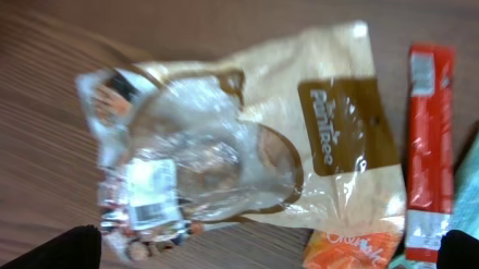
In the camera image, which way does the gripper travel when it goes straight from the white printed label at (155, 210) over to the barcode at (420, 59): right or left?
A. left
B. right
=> B
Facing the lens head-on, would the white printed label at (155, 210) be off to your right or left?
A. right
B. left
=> A
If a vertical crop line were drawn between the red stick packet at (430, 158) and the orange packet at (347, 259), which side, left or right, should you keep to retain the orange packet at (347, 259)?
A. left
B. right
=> A
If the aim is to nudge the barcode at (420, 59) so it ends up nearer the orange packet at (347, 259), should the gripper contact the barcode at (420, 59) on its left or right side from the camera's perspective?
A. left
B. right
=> B
